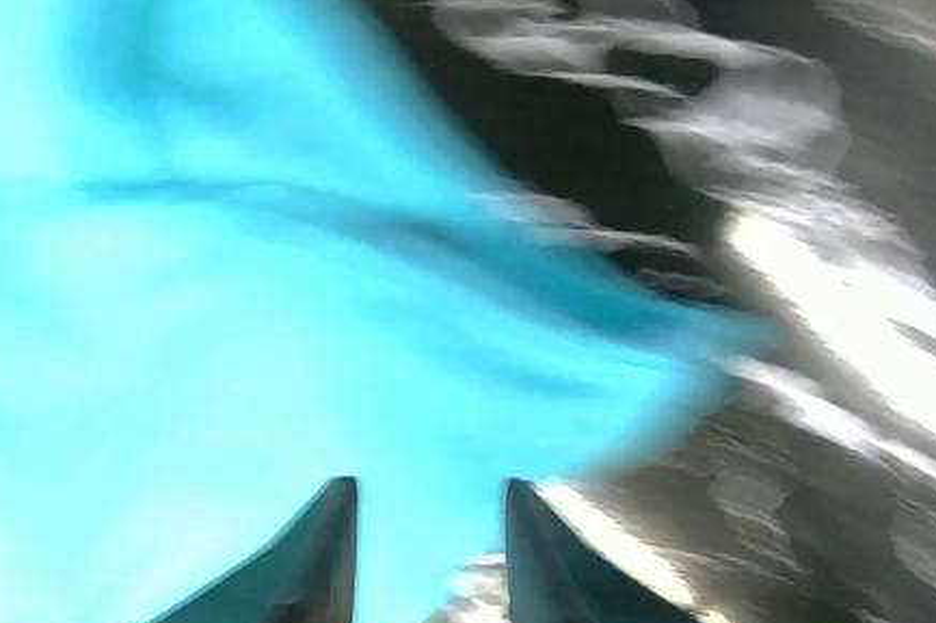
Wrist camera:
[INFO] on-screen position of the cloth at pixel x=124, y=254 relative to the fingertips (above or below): above
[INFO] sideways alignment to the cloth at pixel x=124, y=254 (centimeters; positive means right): -9
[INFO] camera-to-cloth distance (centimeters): 24
